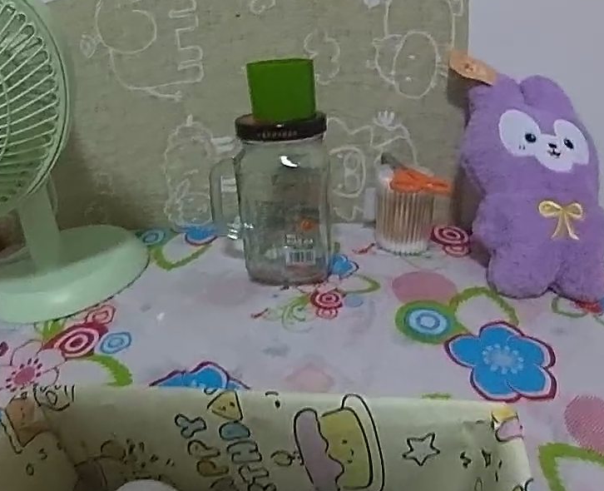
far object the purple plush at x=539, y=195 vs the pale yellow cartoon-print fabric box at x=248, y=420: The purple plush.
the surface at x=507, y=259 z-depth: 41.5 centimeters.
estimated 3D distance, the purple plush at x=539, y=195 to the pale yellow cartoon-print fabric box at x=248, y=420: 34.0 centimeters.
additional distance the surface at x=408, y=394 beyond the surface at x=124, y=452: 12.9 centimeters.
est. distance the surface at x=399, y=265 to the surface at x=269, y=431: 31.6 centimeters.
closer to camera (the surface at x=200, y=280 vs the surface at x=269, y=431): The surface at x=269, y=431.
